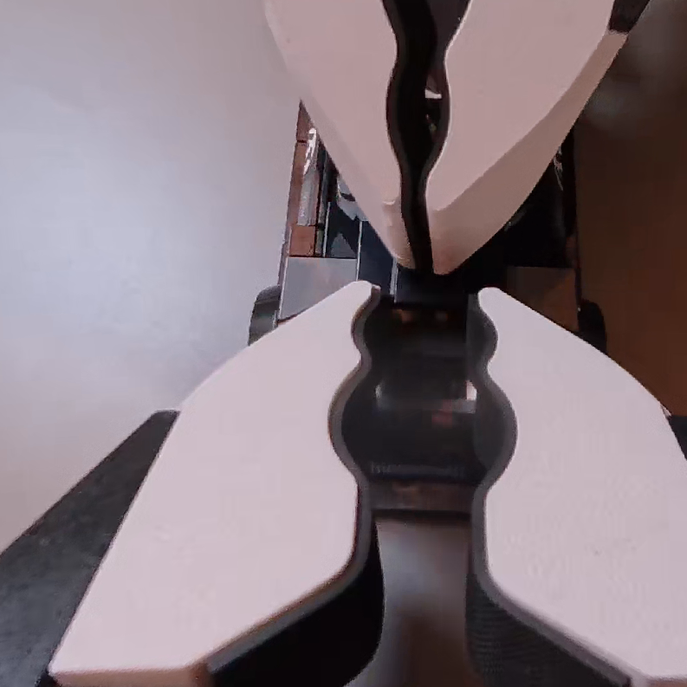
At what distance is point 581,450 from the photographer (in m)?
0.085

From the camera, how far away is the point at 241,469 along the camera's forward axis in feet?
0.283

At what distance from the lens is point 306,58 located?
0.390 ft

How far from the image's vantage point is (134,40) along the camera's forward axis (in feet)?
0.731

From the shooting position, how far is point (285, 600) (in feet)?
0.229

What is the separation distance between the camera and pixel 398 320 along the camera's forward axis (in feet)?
0.485

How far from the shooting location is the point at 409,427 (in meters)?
0.144

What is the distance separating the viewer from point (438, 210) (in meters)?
0.122
